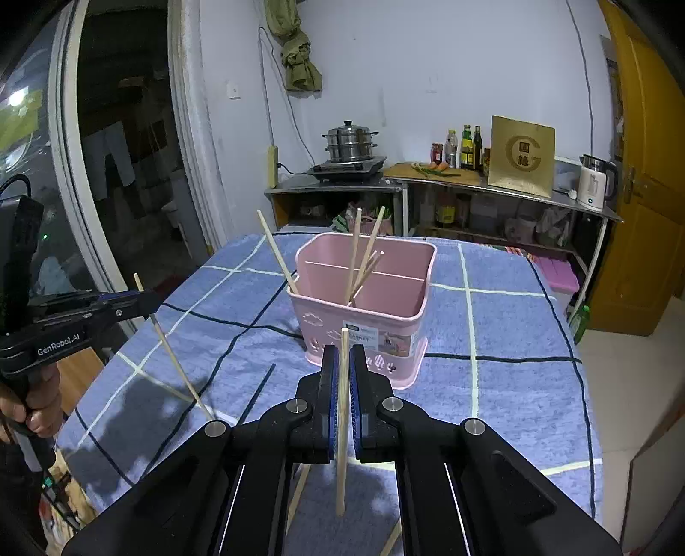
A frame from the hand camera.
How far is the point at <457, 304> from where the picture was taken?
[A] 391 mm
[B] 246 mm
A
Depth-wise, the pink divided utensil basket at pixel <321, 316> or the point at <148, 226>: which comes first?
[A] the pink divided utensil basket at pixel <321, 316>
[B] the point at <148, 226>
A
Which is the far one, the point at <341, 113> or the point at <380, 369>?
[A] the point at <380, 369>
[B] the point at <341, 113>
B
